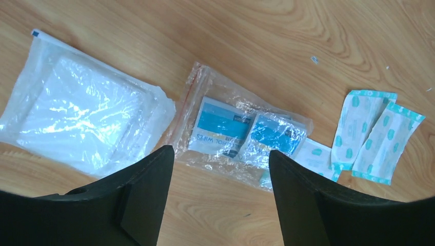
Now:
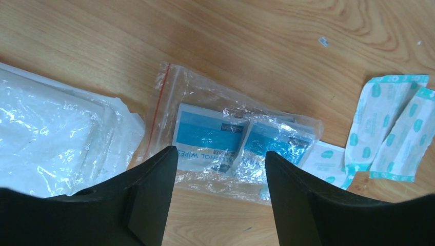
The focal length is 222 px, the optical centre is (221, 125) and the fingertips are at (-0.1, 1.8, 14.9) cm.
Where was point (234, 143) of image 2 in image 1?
[242, 132]
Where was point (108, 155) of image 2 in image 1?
[142, 132]
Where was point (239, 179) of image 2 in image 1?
[244, 164]
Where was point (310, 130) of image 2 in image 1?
[302, 126]
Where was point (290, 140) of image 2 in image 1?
[286, 133]
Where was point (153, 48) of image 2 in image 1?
[189, 52]
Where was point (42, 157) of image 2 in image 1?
[97, 126]
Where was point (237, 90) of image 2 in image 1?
[248, 89]
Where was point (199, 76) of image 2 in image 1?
[221, 76]
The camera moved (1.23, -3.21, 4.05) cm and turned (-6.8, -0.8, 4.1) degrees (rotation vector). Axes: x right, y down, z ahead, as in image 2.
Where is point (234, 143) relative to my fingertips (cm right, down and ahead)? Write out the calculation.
Match in image 1: (242, 132)
Lens distortion: small
Corrected for the turn = (242, 132) rotated by (6.8, 0.8, -4.1) degrees = (245, 104)
Parallax in y = 104 - 143 = -39 px
Pixels from centre = 104 - 125 = -21 px
Depth = (focal length · move down - pixels from centre · move ahead) / parallax = (222 · (-3.21) - (-21) · 4.05) / (-39) = (-712.62 - (-85.05)) / (-39) = -627.57 / (-39) = 16.1 cm
Right of the camera = (x - centre x) · depth / focal length = (234 - 221) · 16.1 / 222 = 0.9 cm
Down from the camera = (y - centre y) · depth / focal length = (143 - 125) · 16.1 / 222 = 1.3 cm
Offset = (right, down, depth) - fingertips = (0.9, 1.3, 16.1) - (-0.1, 1.8, 14.9) = (1.0, -0.5, 1.2) cm
Between the fingers? maybe
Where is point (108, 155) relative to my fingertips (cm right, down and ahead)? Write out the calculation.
Match in image 1: (142, 132)
Lens distortion: small
Corrected for the turn = (142, 132) rotated by (6.8, 0.8, -4.1) degrees = (145, 111)
Parallax in y = 111 - 155 = -44 px
Pixels from centre = 111 - 125 = -14 px
Depth = (focal length · move down - pixels from centre · move ahead) / parallax = (222 · (-3.21) - (-14) · 4.05) / (-44) = (-712.62 - (-56.7)) / (-44) = -655.92 / (-44) = 14.9 cm
Right of the camera = (x - centre x) · depth / focal length = (108 - 221) · 14.9 / 222 = -7.6 cm
Down from the camera = (y - centre y) · depth / focal length = (155 - 125) · 14.9 / 222 = 2.0 cm
Offset = (right, down, depth) - fingertips = (-7.6, 2.0, 14.9) - (-0.1, 1.8, 14.9) = (-7.5, 0.2, 0.0) cm
Between the fingers? no
